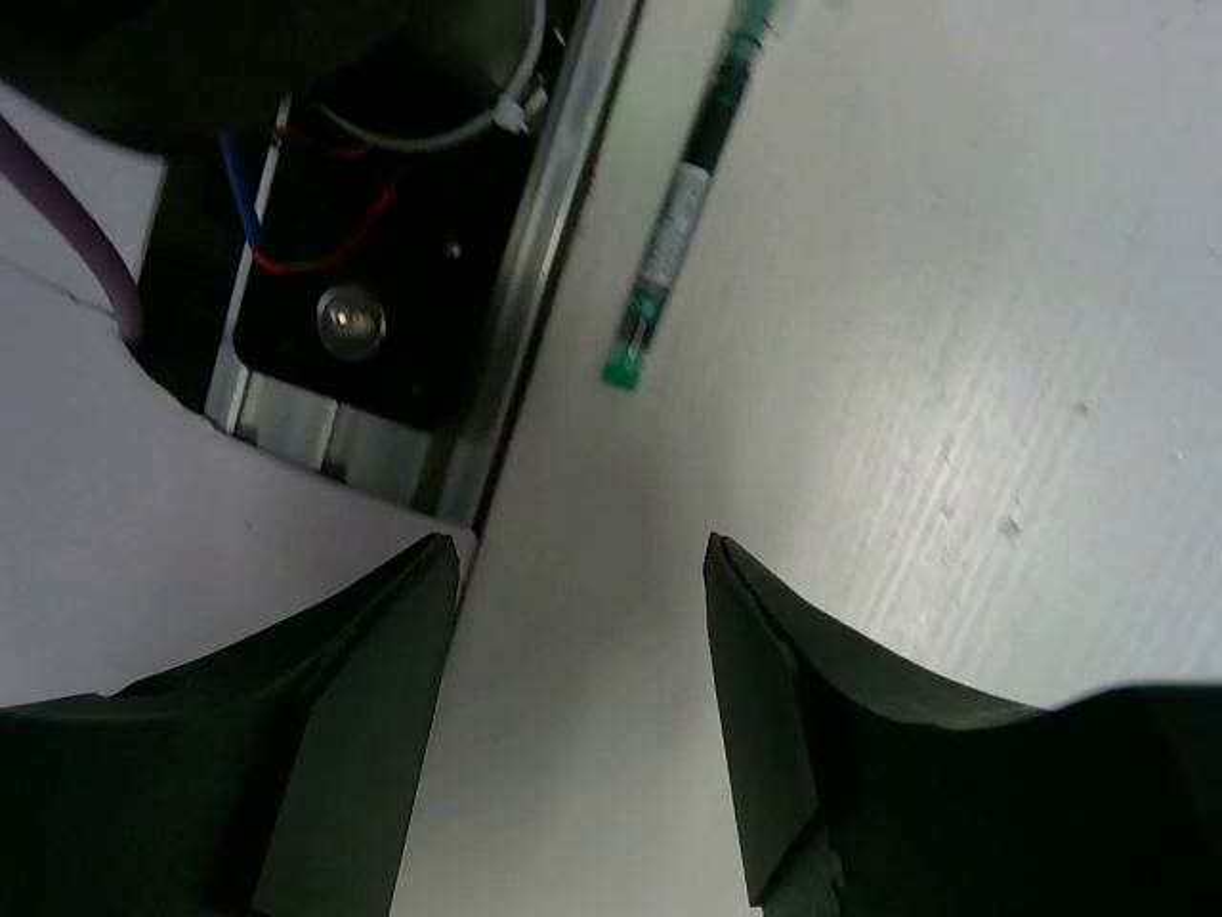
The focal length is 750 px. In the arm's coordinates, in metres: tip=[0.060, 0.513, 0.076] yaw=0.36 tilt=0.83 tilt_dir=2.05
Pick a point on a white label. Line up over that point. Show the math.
White label: pixel (690, 186)
Spot straight below the gripper: (616, 517)
Offset right in the image: about 0.019 m
Offset up in the image: about 0.087 m
Image right, in the arm's axes = (cos(yaw), sin(yaw)) = (cos(0.36), sin(0.36)) = (0.936, 0.352)
Image up, in the arm's axes = (-sin(yaw), cos(yaw)) = (-0.352, 0.936)
Move = offset right * image right + offset up * image up = 0.019 * (0.936, 0.352) + 0.087 * (-0.352, 0.936) = (-0.013, 0.088) m
Goal = tip + move = (0.060, 0.513) + (-0.013, 0.088) = (0.047, 0.601) m
Distance to move = sqrt((-0.013)^2 + 0.088^2) = 0.089 m
Already lined up (within 0.02 m)? 0.089 >= 0.02, so no
